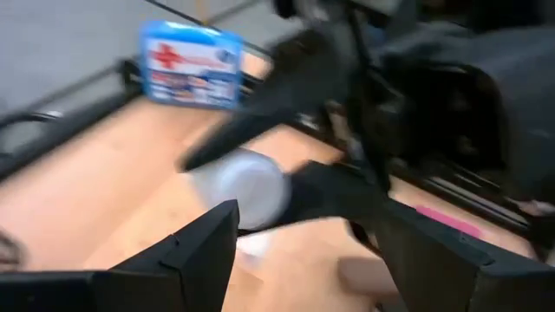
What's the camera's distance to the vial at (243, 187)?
~0.119 m

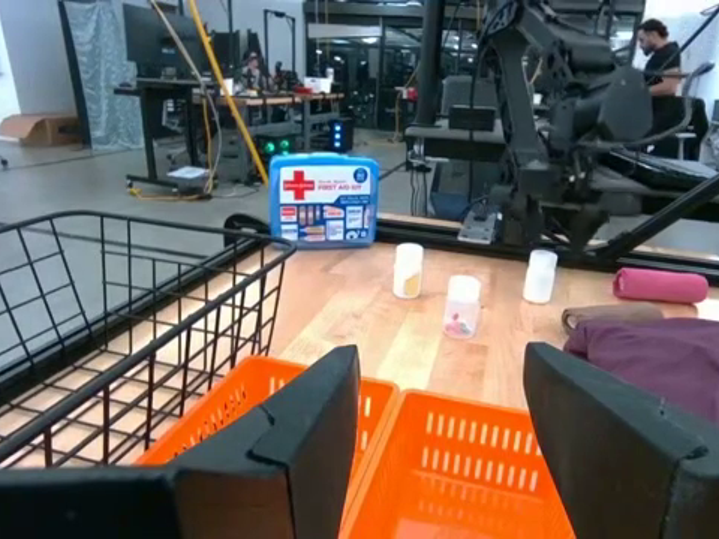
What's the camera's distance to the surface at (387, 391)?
~0.310 m

